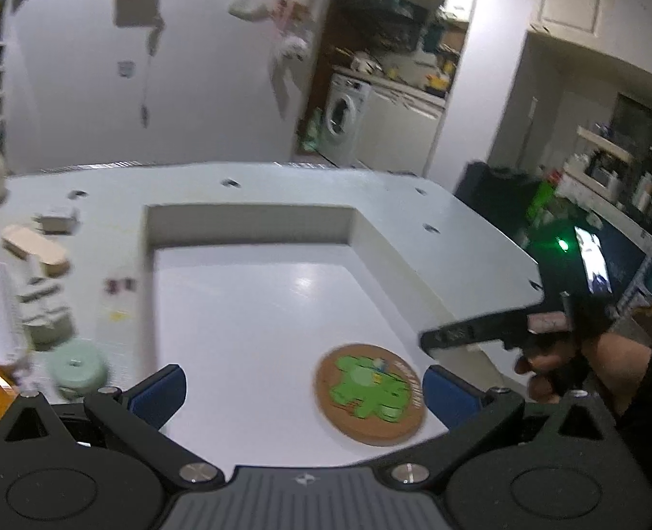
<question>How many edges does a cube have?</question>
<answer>Twelve edges</answer>
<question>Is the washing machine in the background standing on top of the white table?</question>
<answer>No, it stands in the kitchen area beyond the table.</answer>
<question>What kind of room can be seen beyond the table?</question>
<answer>A home kitchen area</answer>
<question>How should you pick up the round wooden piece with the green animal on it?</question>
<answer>Close your jaws gently on opposite sides of its rim, and keep it level as you lift it.</answer>
<question>What's the depth of the surface at <388, 189> in this frame? In cm, please.</question>
<answer>72.1 cm</answer>
